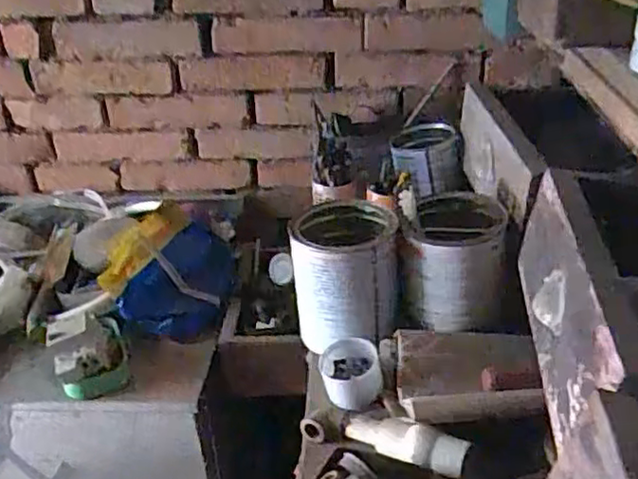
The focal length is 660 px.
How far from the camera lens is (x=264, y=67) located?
3.524 feet

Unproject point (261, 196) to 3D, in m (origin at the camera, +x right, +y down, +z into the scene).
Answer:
(-0.099, -0.073, 1.153)

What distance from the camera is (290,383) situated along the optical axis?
1.000 metres

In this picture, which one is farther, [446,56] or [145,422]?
[446,56]

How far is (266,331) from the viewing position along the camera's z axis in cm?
95.0

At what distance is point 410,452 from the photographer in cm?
62.9

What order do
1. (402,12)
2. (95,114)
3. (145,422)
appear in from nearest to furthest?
(145,422)
(402,12)
(95,114)

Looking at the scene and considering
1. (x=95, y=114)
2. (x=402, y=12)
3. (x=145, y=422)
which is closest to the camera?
(x=145, y=422)

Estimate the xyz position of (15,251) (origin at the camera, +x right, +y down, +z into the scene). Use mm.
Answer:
(-505, 22, 1125)

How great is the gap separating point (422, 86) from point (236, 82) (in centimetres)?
30.1

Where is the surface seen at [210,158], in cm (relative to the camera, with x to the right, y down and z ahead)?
(-18.5, -13.7, 115.3)

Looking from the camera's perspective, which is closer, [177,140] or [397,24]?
[397,24]

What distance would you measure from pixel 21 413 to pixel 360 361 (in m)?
0.491

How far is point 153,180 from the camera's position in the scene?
1181mm

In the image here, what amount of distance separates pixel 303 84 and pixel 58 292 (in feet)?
1.627

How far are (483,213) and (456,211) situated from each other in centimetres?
3.5

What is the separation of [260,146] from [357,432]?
58.9cm

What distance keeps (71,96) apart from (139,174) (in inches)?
6.43

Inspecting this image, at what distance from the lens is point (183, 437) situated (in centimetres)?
91.4

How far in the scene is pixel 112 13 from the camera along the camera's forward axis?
1.043 meters

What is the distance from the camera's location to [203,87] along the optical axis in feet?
3.619

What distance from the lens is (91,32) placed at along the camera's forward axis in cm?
105.9

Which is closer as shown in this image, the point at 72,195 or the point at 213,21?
the point at 213,21
